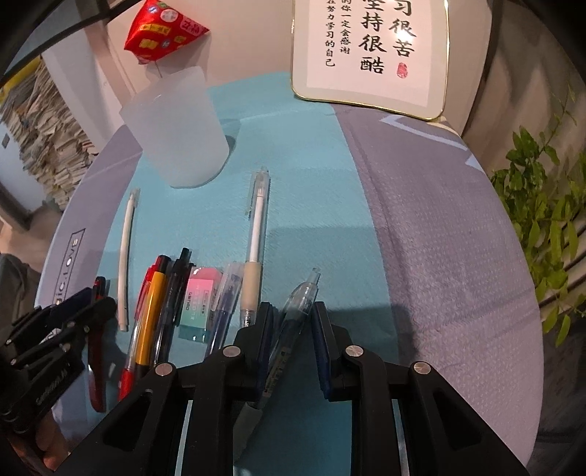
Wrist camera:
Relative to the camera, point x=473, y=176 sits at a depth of 15.9 cm.
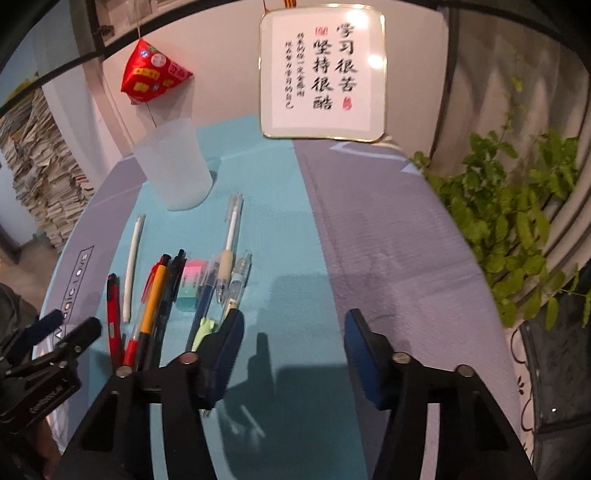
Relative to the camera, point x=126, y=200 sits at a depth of 29.7 cm.
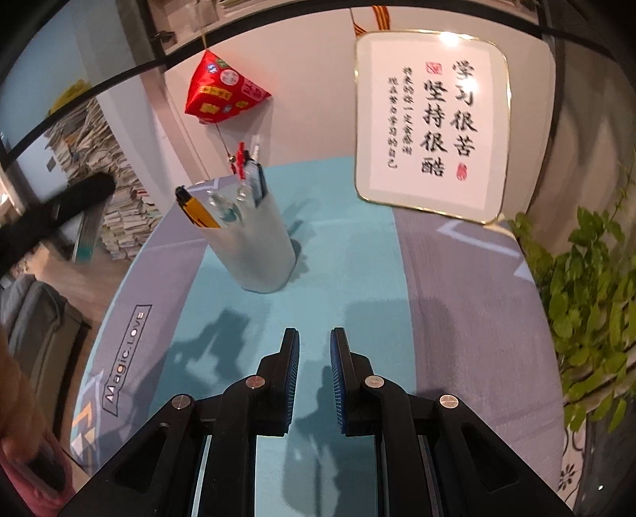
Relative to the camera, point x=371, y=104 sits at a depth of 24.2 cm.
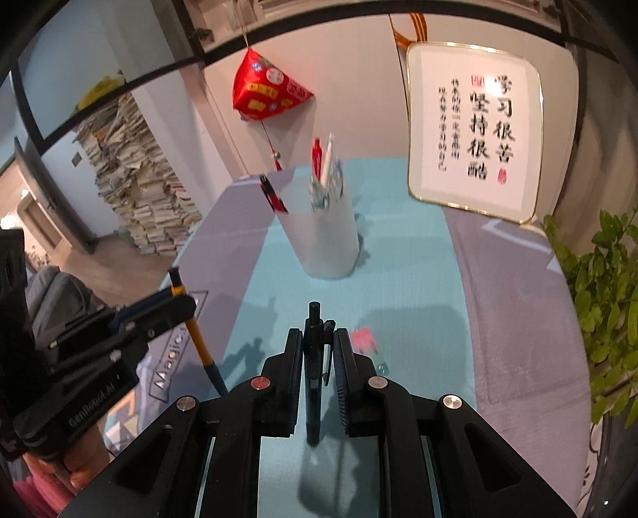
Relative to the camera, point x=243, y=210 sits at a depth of 41.7 cm.
